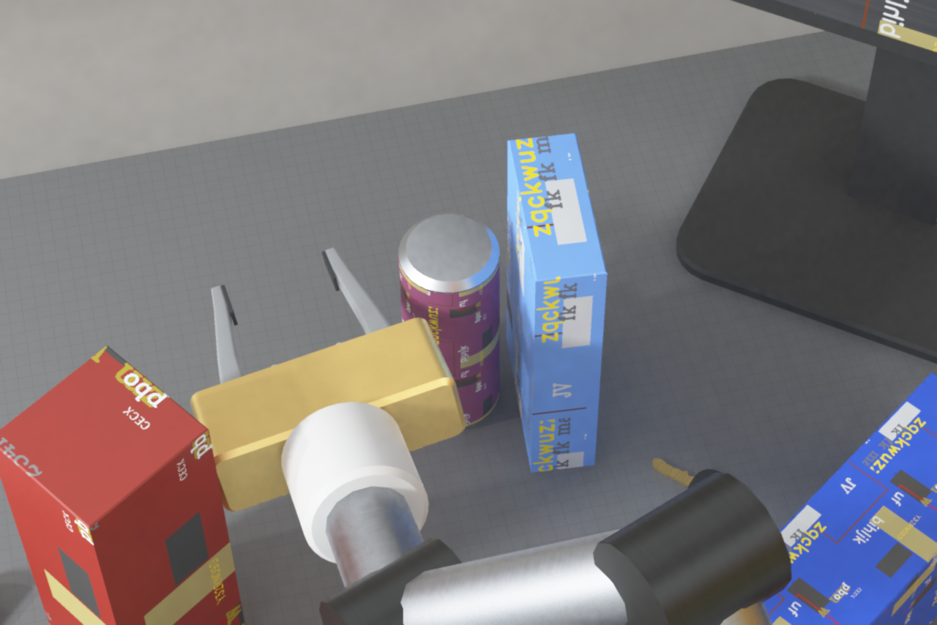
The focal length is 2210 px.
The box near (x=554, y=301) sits 110.2 centimetres from the camera.
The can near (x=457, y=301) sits 114.6 centimetres from the camera.
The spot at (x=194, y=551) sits 106.2 centimetres from the camera.
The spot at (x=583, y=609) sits 87.9 centimetres from the camera.
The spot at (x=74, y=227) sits 133.6 centimetres from the camera.
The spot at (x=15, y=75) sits 141.0 centimetres from the camera.
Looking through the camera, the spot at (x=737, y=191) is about 133.5 centimetres away.
